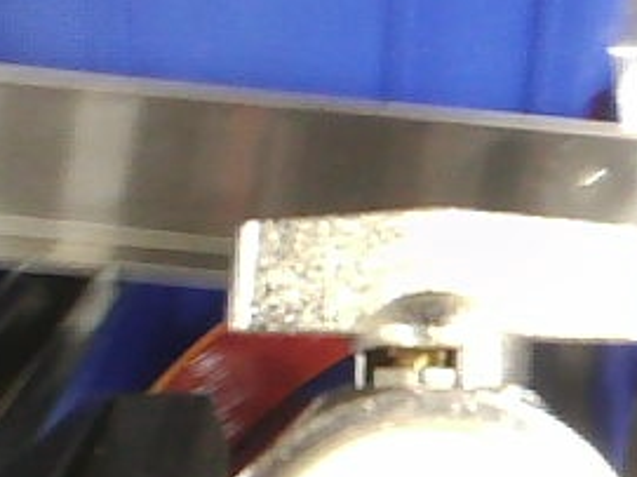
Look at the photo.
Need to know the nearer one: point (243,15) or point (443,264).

Point (443,264), by the look of it.

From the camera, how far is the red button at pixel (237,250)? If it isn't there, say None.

None

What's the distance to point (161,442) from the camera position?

Depth: 10.2cm.

